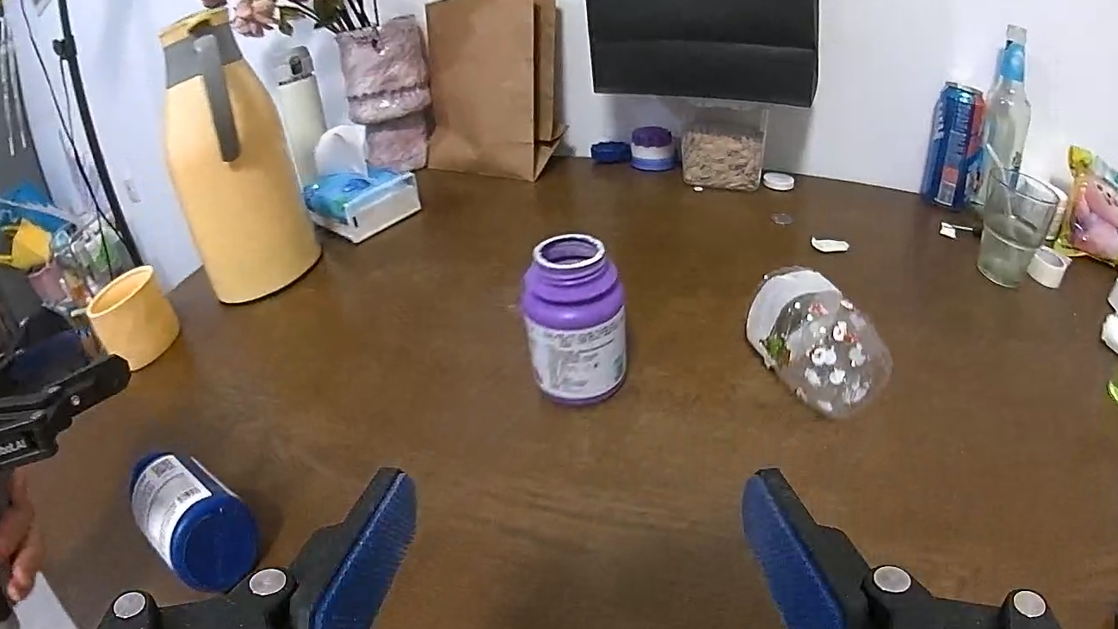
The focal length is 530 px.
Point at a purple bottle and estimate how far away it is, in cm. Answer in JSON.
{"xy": [575, 300], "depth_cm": 30.4}
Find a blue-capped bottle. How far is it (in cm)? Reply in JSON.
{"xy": [1005, 110], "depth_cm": 46.2}
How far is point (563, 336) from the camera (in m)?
0.315
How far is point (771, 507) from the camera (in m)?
0.099
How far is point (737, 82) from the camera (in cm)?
50.3
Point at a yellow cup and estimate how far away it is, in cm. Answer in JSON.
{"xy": [135, 323], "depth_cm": 40.1}
